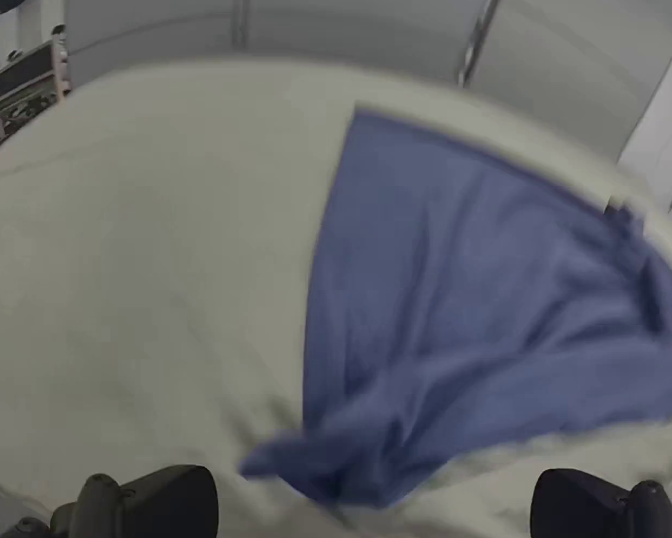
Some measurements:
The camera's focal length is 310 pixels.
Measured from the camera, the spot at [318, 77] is 0.529 m away.
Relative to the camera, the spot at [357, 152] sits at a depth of 0.323 m.
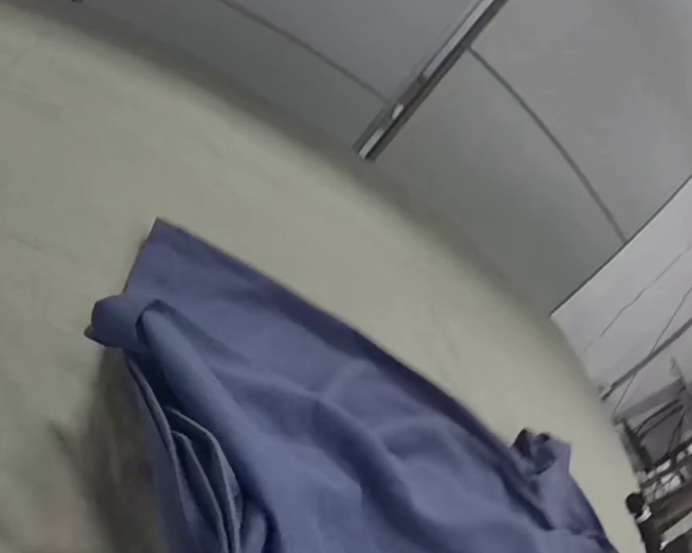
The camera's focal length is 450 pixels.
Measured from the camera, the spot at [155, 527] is 0.160 m away.
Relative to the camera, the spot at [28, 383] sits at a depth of 0.165 m.
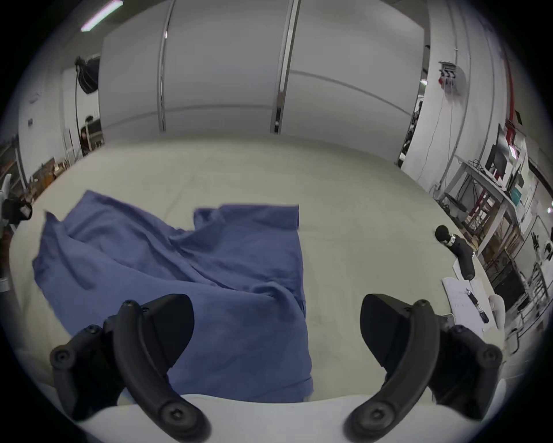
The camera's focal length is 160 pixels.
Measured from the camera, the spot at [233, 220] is 0.258 m away.
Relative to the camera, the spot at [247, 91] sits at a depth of 0.958 m.
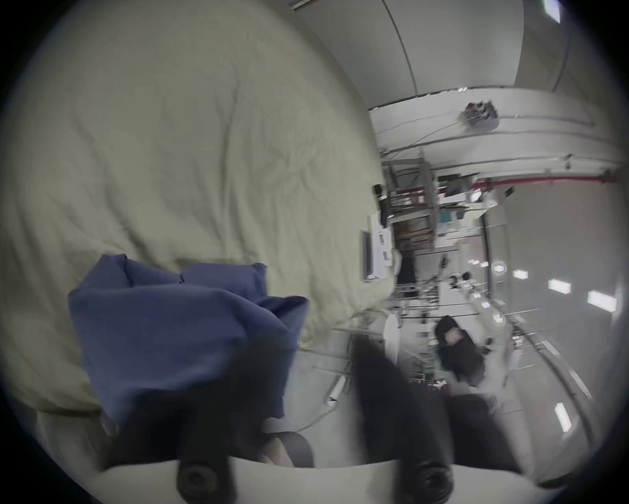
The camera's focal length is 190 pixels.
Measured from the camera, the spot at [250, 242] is 0.236 m away.
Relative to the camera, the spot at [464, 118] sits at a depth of 1.439 m.
